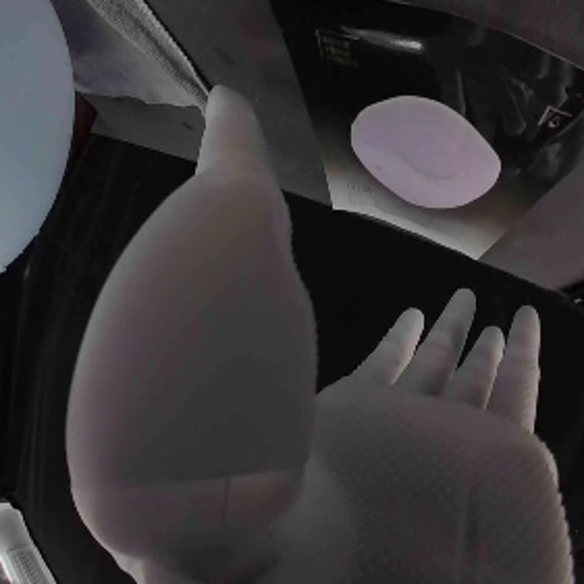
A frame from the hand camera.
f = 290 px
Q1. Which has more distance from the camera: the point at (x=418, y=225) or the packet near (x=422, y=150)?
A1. The point at (x=418, y=225)

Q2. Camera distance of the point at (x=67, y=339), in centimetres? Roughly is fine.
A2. ~85 centimetres

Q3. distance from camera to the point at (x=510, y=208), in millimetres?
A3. ~136 millimetres

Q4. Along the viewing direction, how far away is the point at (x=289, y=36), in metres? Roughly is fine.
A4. ~0.10 metres

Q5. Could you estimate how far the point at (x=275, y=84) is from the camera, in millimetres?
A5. ~139 millimetres

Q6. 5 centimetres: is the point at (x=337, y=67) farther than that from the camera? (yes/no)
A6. Yes

